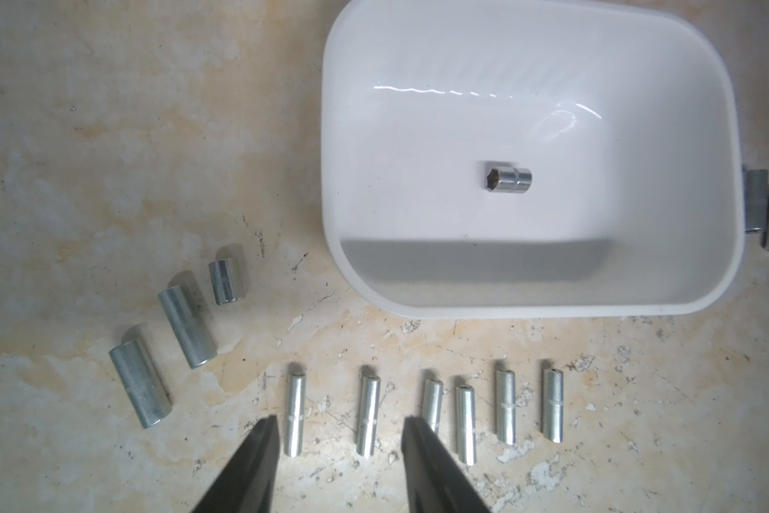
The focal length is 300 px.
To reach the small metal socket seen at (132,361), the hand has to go left.
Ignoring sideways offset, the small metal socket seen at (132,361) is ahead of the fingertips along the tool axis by 7 centimeters.
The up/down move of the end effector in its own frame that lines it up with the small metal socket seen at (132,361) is 4 centimeters down.
